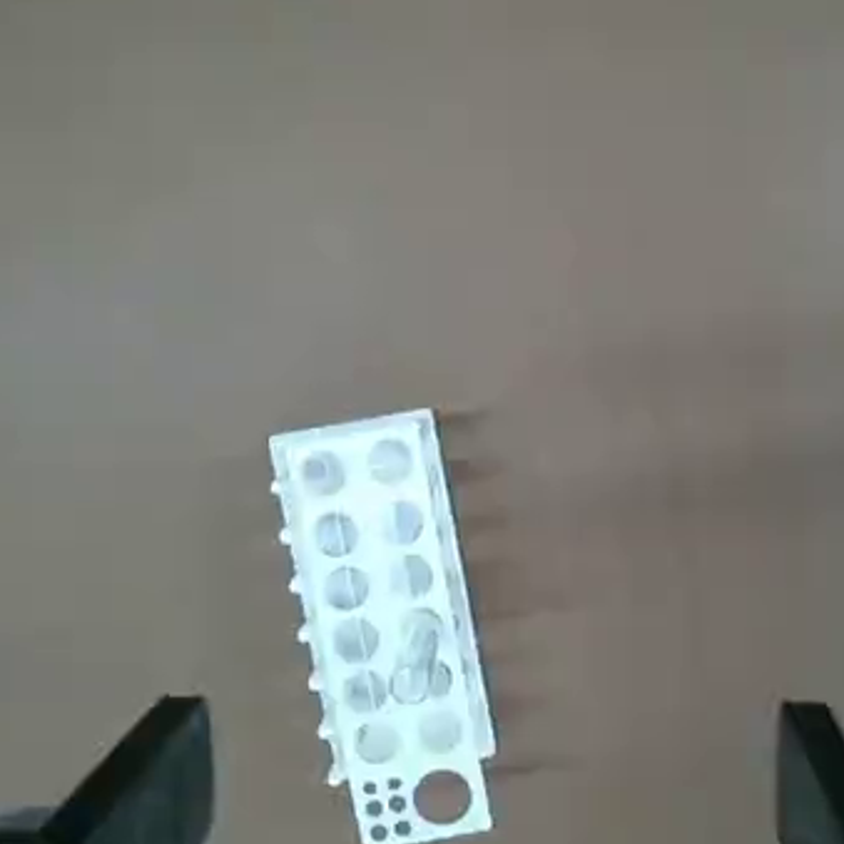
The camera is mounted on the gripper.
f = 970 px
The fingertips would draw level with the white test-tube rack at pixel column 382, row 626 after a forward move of 332 mm.
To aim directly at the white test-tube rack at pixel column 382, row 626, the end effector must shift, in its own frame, down.
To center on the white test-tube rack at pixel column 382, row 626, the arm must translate left.
